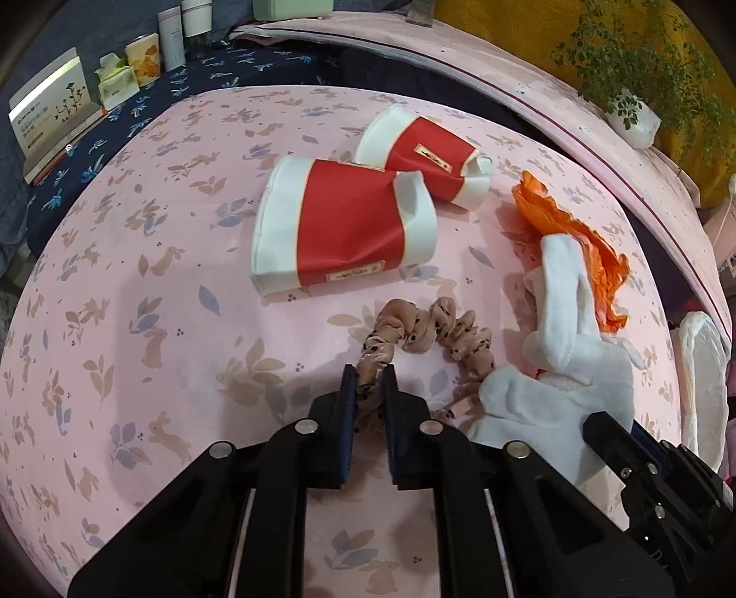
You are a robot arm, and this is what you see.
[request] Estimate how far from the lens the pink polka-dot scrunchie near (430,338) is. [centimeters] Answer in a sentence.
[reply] From where the picture was taken, the pink polka-dot scrunchie near (430,338) is about 13.4 centimeters away.
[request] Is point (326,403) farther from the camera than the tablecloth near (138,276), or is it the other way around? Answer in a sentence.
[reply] Of point (326,403) and the tablecloth near (138,276), the more distant from the viewpoint is the tablecloth near (138,276).
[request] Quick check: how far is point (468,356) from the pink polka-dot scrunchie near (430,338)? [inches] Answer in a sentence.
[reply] In the real scene, point (468,356) and the pink polka-dot scrunchie near (430,338) are separated by 0.8 inches, point to point.
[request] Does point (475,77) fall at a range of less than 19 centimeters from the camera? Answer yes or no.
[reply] no
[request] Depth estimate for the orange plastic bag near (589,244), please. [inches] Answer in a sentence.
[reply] Along the camera's viewing axis, the orange plastic bag near (589,244) is 4.7 inches out.
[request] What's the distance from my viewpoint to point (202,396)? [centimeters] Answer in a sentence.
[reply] Point (202,396) sits 11.2 centimeters from the camera.
